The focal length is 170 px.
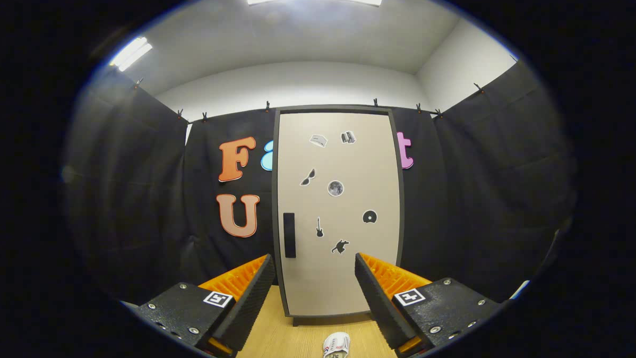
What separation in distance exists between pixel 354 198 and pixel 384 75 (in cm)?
205.2

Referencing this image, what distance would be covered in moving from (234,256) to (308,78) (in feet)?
6.435

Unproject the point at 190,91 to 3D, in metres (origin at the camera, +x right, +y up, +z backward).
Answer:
(-1.646, 1.330, -1.519)

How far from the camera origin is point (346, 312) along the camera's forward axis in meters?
0.412

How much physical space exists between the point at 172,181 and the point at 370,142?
112.5cm

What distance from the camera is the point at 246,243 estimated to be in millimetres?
896

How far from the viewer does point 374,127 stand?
491mm

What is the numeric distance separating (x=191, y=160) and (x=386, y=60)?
2.376 m

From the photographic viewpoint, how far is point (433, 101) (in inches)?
57.62

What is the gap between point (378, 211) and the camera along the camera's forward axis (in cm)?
44.9

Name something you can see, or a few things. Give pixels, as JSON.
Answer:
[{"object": "wooden floor", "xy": [291, 342]}]

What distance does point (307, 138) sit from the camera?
481 mm

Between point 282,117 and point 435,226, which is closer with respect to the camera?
point 282,117

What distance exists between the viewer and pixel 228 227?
91.2 centimetres

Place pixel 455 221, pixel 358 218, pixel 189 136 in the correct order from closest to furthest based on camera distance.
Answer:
pixel 358 218 < pixel 455 221 < pixel 189 136

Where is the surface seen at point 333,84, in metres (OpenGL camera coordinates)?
(0.167, 1.140, -1.579)

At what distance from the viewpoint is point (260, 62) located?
1.586 m

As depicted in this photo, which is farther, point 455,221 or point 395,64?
point 395,64
